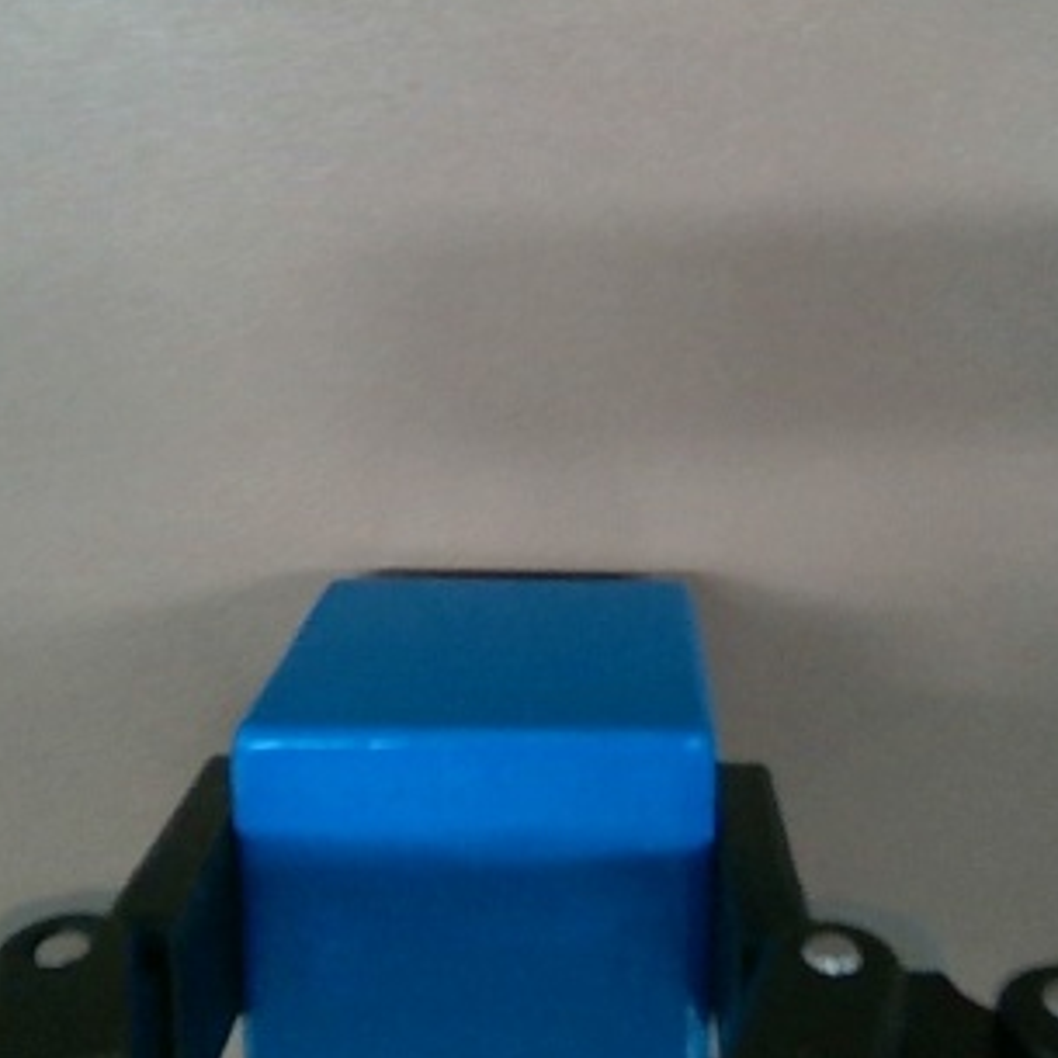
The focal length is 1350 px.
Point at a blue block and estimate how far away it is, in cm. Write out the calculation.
Position in the image: (473, 851)
Endpoints: (241, 872), (712, 872)
Size in pixels = 712 - 241 = 471 px
Real size ≈ 4.8 cm
Distance from the camera = focal length · real size / size in pixels = 1350 · 4.8 / 471 = 13.8 cm
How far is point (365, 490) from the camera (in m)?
0.18
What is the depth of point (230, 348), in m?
0.18
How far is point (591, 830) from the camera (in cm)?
13.4
